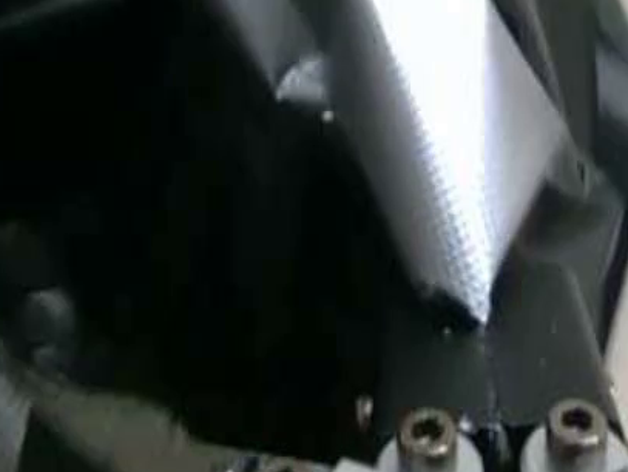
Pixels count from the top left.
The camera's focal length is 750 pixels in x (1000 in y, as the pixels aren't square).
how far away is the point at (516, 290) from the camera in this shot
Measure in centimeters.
About 11.4 centimeters.
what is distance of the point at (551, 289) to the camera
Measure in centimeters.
About 11.3 centimeters.
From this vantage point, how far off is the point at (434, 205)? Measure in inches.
About 4.5 inches.
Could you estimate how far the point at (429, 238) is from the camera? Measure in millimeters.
About 114 millimeters.
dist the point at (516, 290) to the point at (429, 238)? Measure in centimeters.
About 1.5 centimeters.
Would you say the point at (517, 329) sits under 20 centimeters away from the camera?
Yes.
